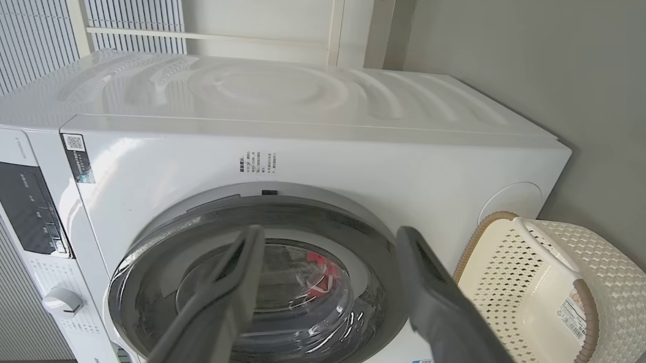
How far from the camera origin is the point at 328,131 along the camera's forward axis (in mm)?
462

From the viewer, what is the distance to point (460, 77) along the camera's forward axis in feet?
2.844

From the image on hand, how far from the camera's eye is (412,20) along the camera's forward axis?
115.6 cm

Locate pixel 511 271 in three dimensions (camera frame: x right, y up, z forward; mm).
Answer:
(335, -161, 585)

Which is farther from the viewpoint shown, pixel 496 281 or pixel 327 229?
pixel 496 281

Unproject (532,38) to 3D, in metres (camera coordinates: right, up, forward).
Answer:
(0.387, 0.265, 0.637)

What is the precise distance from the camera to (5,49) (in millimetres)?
1194

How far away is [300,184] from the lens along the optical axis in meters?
0.464

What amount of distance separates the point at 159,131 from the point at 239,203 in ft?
0.422

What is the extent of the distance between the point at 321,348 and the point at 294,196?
381 mm

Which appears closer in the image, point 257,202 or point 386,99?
point 257,202

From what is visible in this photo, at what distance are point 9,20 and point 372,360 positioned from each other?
160.0 centimetres

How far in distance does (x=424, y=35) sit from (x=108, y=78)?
884 mm

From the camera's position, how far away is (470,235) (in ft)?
1.855

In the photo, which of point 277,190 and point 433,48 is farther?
point 433,48

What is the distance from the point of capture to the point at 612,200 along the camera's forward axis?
46.8 centimetres

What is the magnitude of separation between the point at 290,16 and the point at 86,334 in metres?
1.206

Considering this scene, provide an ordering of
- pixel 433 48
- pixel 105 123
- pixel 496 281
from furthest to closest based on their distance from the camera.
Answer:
pixel 433 48 → pixel 496 281 → pixel 105 123

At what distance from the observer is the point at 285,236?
0.456 metres

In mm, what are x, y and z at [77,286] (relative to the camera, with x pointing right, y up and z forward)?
(-386, -165, 503)

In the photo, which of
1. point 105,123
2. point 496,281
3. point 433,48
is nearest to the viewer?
point 105,123

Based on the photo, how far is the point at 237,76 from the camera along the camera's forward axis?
2.183 feet

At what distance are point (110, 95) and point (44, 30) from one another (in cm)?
106.3
